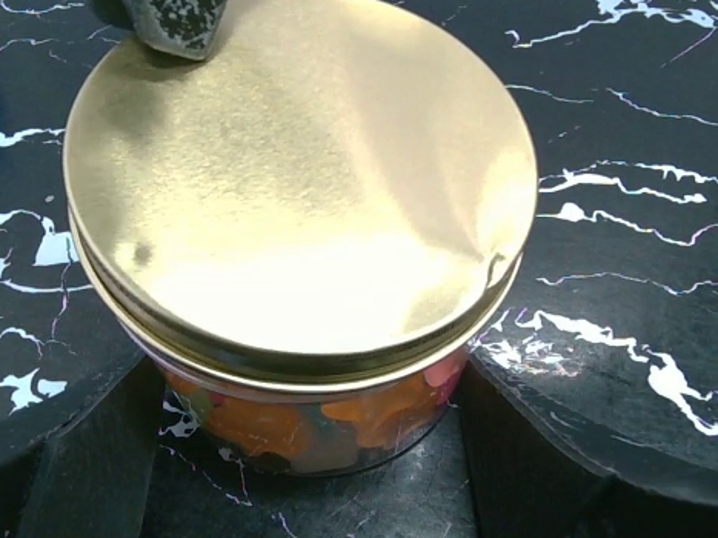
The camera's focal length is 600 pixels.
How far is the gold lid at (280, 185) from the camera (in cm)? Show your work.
Real span ~ 7.8 cm
Endpoints: (66, 185), (535, 185)
Span in the image = 535 - 66 = 469 px
Distance = focal length * real span / span in the image = 600 * 7.8 / 469 = 10.0 cm
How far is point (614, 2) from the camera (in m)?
0.233
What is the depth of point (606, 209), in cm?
18.0
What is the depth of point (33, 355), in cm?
16.6
